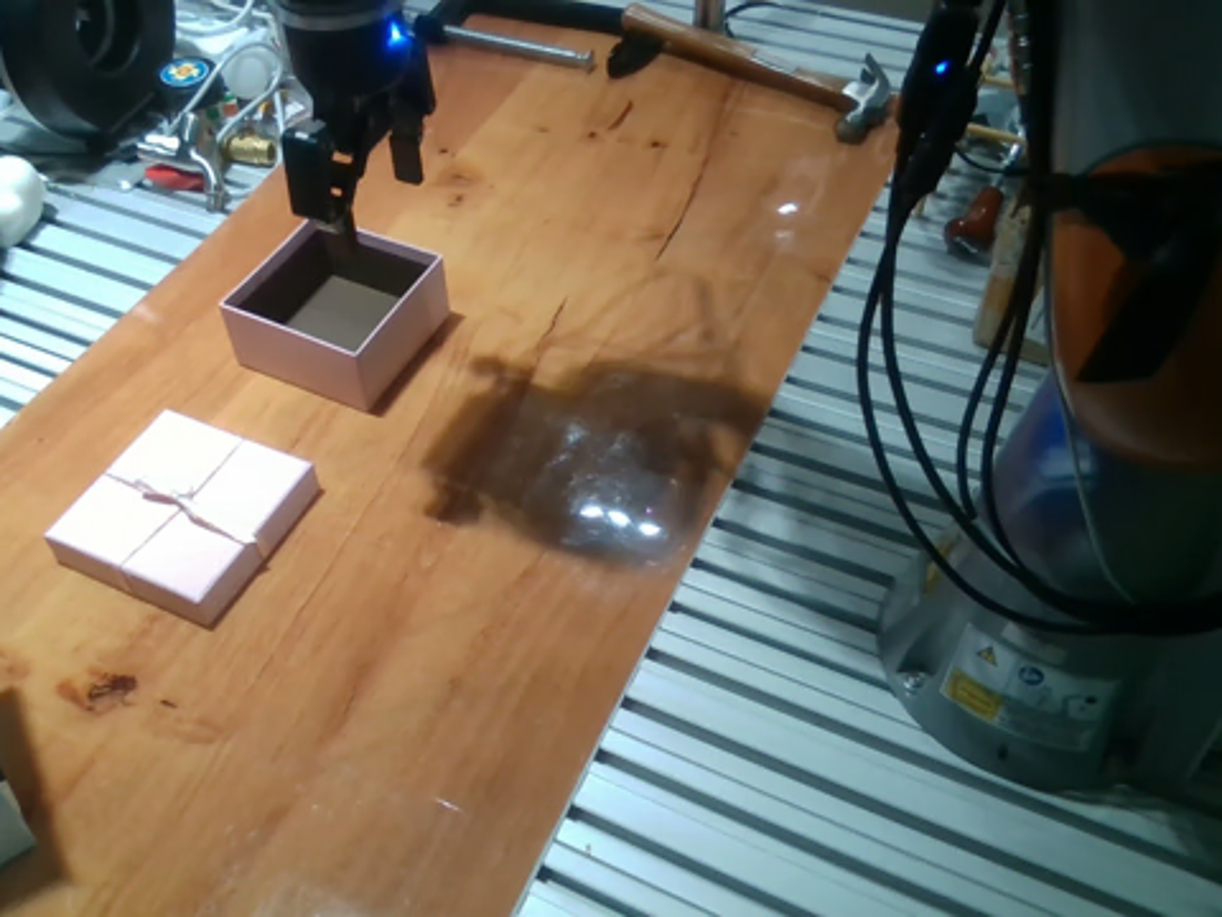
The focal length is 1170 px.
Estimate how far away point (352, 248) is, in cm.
80.7
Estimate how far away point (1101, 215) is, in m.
0.492
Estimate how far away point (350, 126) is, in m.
0.757
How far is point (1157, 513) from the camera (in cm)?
55.0
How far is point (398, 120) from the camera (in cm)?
80.3
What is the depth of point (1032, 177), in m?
0.525
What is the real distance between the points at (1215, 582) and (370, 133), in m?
0.576
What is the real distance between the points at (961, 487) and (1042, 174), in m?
0.261
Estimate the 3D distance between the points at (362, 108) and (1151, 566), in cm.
55.0
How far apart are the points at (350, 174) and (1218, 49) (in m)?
0.499
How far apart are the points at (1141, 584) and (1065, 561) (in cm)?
4.1
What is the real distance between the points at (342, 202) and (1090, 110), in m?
0.460
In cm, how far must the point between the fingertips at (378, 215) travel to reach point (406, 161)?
4.7
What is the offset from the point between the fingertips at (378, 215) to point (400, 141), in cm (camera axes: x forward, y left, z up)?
-0.1, -1.7, 5.3
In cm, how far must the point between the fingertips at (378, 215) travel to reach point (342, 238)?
5.6
